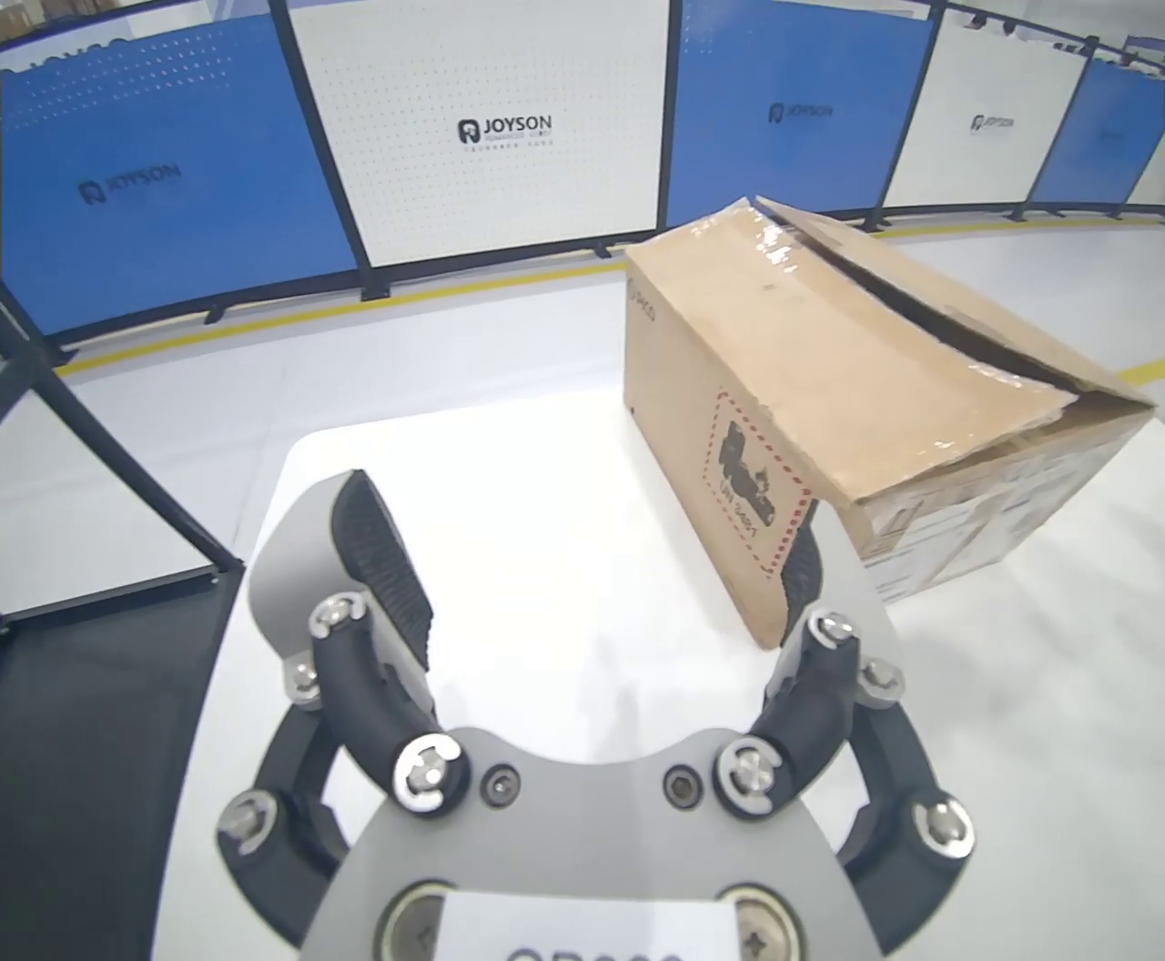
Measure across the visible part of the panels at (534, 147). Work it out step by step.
Real size ~ 150.1 cm
Opposite edges: (318, 147), (667, 147)
Size in the image = 667 - 318 = 349 px
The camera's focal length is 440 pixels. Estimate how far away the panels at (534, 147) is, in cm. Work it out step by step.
Depth = focal length * real size / size in the image = 440 * 150.1 / 349 = 189.2 cm
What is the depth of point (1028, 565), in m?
0.34
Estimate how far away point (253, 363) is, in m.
1.70
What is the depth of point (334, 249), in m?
1.87
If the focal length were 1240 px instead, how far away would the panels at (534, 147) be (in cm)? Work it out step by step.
Depth = focal length * real size / size in the image = 1240 * 150.1 / 349 = 533.3 cm
